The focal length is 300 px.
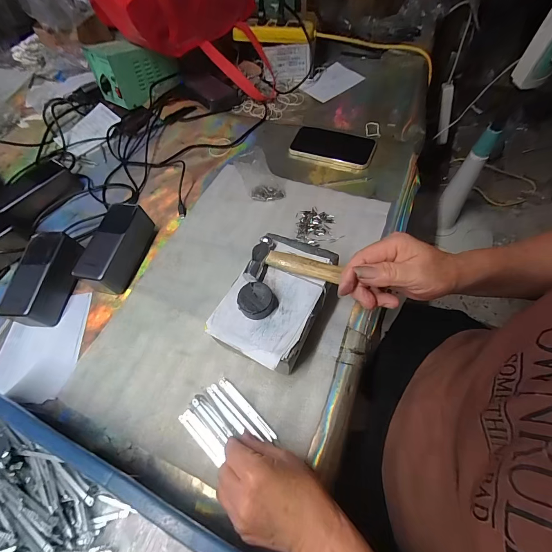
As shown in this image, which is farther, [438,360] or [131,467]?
[438,360]

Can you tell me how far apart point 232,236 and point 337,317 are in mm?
208

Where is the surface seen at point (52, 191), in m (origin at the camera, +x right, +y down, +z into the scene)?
(-0.398, -0.151, 0.540)

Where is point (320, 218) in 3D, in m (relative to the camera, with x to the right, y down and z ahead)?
(0.070, -0.091, 0.475)

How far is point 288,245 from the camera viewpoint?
38.8 centimetres

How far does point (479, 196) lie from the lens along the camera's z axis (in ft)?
3.622

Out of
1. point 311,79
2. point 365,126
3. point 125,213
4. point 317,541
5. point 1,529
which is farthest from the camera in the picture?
point 311,79

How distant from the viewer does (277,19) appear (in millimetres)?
639

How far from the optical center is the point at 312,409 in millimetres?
343

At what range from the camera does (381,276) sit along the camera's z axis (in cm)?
26.4

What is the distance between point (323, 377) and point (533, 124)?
1.431 metres

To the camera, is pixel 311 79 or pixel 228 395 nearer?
pixel 228 395

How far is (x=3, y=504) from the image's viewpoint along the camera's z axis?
0.949 ft

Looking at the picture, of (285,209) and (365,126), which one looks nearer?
(285,209)

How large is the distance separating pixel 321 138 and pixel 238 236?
244mm

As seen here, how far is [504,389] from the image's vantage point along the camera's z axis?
0.785 feet

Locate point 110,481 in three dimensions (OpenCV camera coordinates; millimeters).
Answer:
(-143, 177, 261)

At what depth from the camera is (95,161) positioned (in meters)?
0.599

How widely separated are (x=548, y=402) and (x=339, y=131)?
518mm

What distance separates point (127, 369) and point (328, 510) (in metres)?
0.279

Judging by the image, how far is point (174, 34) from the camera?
564 millimetres

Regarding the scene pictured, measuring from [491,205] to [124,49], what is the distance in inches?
46.26

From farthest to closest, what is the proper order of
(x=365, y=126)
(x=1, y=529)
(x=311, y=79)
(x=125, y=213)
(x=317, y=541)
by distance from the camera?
(x=311, y=79)
(x=365, y=126)
(x=125, y=213)
(x=1, y=529)
(x=317, y=541)
